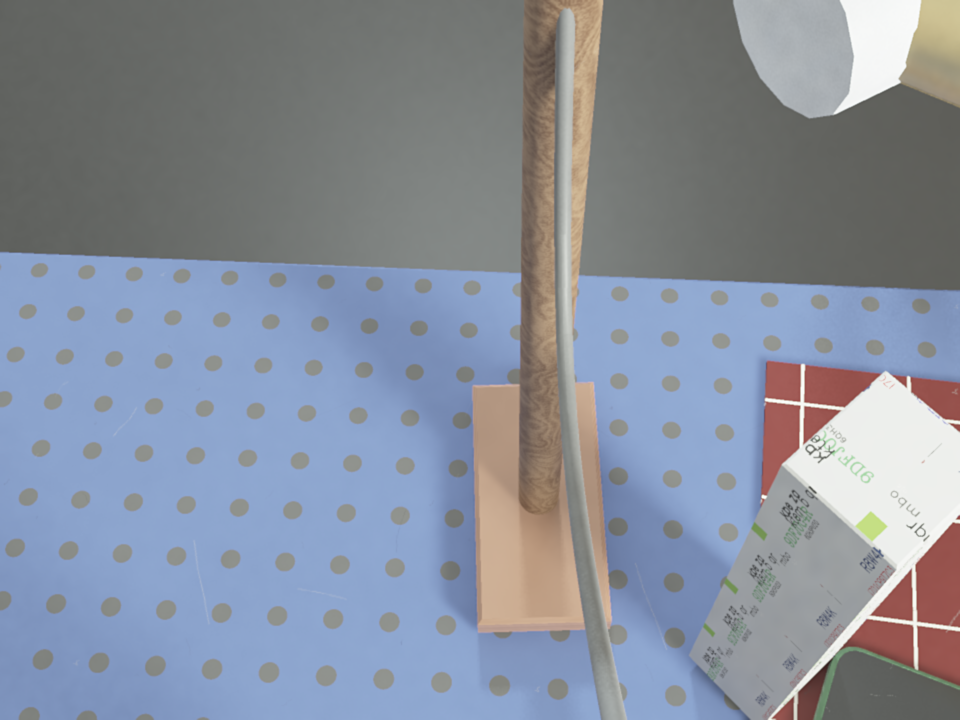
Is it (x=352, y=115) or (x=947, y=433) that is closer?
(x=947, y=433)

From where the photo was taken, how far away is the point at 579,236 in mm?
344

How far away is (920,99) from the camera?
6.014ft

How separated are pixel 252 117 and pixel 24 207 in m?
0.362

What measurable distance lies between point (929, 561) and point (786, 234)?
4.110 feet

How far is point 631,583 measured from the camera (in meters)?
0.522

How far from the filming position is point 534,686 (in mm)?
502

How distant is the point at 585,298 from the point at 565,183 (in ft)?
0.998

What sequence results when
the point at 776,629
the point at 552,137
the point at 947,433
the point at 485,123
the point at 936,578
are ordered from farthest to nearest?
1. the point at 485,123
2. the point at 936,578
3. the point at 776,629
4. the point at 947,433
5. the point at 552,137

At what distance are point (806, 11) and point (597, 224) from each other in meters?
1.366

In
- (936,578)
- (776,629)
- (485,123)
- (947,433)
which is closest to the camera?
(947,433)

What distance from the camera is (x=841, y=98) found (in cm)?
37.9

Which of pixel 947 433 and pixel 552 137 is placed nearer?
pixel 552 137

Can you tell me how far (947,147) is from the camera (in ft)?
5.866

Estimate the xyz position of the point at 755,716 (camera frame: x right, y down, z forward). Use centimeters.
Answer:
(11.1, 14.3, 48.3)

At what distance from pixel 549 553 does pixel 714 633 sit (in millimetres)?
84

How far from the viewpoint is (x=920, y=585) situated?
20.31 inches

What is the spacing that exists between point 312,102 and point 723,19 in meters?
0.667

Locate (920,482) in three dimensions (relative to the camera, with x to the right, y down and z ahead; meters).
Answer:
(0.119, 0.033, 0.325)

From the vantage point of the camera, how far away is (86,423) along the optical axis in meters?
0.566

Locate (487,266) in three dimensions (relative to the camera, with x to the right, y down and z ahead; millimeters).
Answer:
(11, -133, 1706)

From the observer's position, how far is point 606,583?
0.508 m
